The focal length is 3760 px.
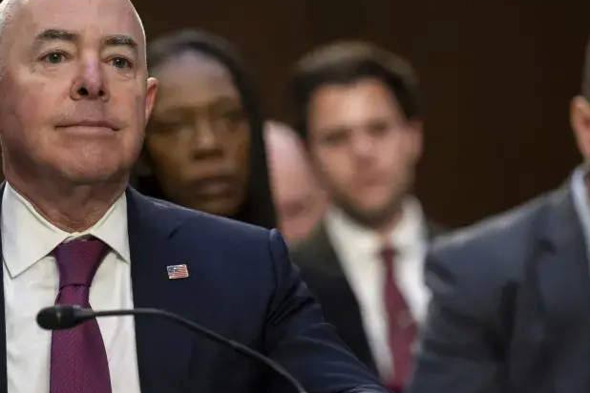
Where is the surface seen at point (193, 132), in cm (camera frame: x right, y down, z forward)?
(-23, -15, 857)

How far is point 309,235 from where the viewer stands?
36.3ft

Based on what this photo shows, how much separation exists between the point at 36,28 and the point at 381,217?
18.9ft

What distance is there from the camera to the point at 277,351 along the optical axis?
581 cm

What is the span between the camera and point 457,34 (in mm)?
14188

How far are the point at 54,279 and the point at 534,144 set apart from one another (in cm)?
855

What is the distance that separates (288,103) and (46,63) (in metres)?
6.67

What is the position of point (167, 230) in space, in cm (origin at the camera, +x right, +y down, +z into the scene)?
(-20, 5, 590)

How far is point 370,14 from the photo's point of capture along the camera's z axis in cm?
1406

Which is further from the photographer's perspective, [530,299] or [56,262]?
[530,299]

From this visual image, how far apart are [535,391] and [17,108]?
252 cm

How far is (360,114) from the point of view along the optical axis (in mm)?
11317

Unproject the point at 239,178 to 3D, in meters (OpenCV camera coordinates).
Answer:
(-0.13, -0.04, 8.51)

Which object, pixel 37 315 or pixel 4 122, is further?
pixel 4 122

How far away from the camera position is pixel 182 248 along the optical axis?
586 cm

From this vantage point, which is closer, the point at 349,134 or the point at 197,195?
the point at 197,195

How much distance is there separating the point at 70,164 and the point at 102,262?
8.4 inches

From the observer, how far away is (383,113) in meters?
11.3

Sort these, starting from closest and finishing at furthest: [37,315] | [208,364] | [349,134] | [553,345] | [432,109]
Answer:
[37,315] < [208,364] < [553,345] < [349,134] < [432,109]

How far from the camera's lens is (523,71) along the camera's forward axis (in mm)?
14188

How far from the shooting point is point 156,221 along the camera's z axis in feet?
19.4

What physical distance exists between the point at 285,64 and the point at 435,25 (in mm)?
601

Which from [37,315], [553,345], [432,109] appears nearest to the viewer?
[37,315]
